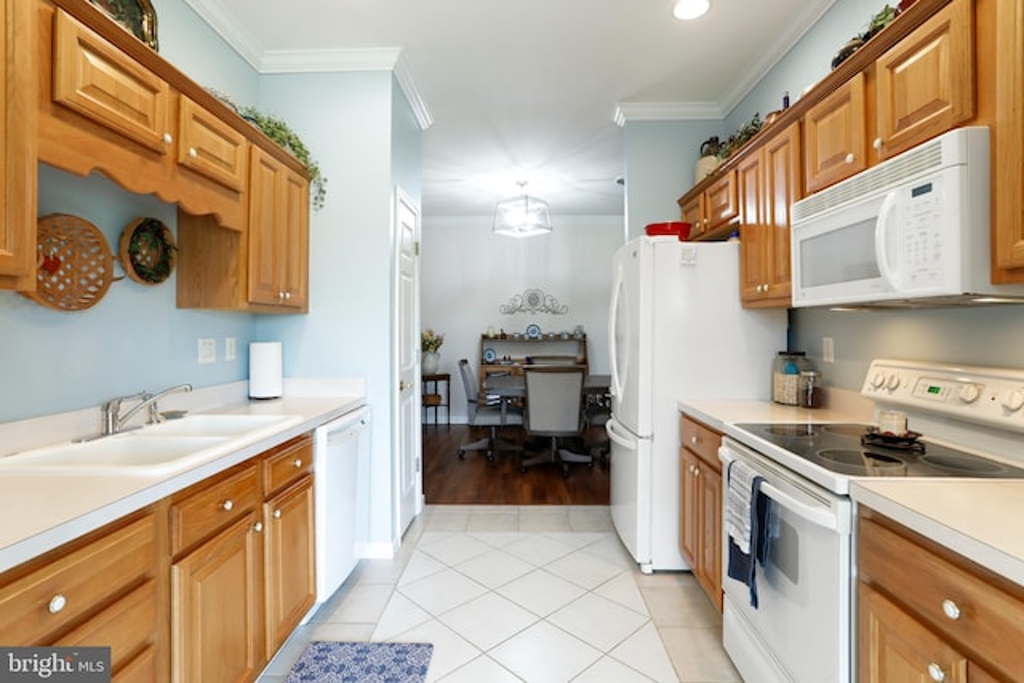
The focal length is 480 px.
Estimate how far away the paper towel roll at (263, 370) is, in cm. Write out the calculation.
Endpoints: (265, 341), (265, 399)
Actual size ≈ 29.2 cm
Size in pixels = 399 - 341 = 58 px
Depth = focal length · actual size / size in pixels = 480 · 29.2 / 58 = 241.7 cm
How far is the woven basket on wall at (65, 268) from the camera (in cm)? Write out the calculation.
Endpoints: (70, 214), (70, 311)
Actual size ≈ 31.1 cm
Size in pixels = 311 - 214 = 97 px
Depth = focal length · actual size / size in pixels = 480 · 31.1 / 97 = 153.9 cm
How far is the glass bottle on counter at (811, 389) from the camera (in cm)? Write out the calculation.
Endpoints: (810, 370), (810, 408)
Actual size ≈ 17.2 cm
Size in pixels = 408 - 370 = 38 px
Depth = focal length · actual size / size in pixels = 480 · 17.2 / 38 = 217.3 cm
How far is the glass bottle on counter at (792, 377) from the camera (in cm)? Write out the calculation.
Endpoints: (792, 351), (792, 406)
Actual size ≈ 25.8 cm
Size in pixels = 406 - 351 = 55 px
Depth = focal length · actual size / size in pixels = 480 · 25.8 / 55 = 225.2 cm
